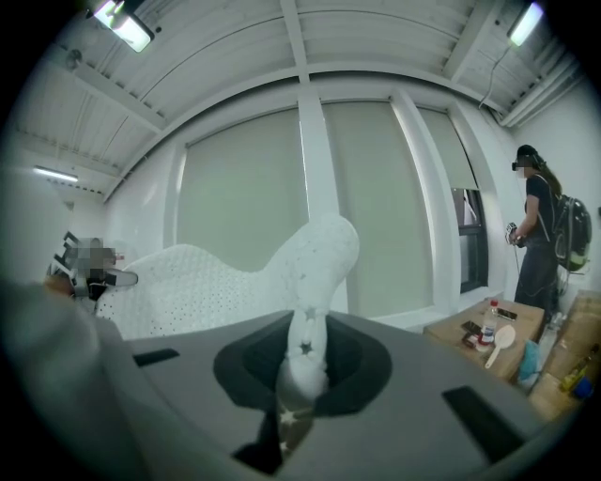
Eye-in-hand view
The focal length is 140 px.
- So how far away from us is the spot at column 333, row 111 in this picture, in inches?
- Roughly 44.2 inches from the viewpoint.
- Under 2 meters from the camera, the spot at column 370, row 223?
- yes
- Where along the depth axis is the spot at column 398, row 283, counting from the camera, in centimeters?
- About 97.7 centimeters from the camera.
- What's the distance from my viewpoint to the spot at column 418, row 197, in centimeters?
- It's 98.8 centimeters away.
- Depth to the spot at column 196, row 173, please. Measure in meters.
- Estimated at 1.300 meters.
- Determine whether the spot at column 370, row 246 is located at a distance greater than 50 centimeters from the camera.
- yes
